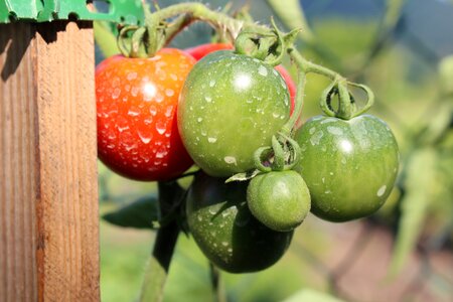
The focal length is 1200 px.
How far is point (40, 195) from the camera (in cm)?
54.6
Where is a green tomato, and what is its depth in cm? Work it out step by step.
Location: (231, 111)
Edge pixels: (206, 172), (252, 58)
Apparent size = √((252 - 206)² + (172 - 58)²) = 123 px
True size ≈ 5.7 cm
Distance = focal length × true size / apparent size = 1200 × 5.7 / 123 = 55.6 cm
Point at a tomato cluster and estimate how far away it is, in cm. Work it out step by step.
Location: (229, 141)
Edge pixels: (96, 90), (380, 204)
Apparent size = √((380 - 96)² + (204 - 90)²) = 306 px
True size ≈ 14.8 cm
Distance = focal length × true size / apparent size = 1200 × 14.8 / 306 = 58.0 cm
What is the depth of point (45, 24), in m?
0.542
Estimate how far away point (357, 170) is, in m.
0.574
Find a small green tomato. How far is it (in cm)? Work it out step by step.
Location: (279, 199)
Edge pixels: (249, 185), (307, 212)
Apparent size = √((307 - 249)² + (212 - 185)²) = 64 px
True size ≈ 2.9 cm
Distance = focal length × true size / apparent size = 1200 × 2.9 / 64 = 54.4 cm
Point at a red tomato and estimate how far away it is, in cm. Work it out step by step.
Location: (142, 115)
Edge pixels: (141, 179), (142, 58)
Apparent size = √((142 - 141)² + (179 - 58)²) = 121 px
True size ≈ 6.1 cm
Distance = focal length × true size / apparent size = 1200 × 6.1 / 121 = 60.5 cm
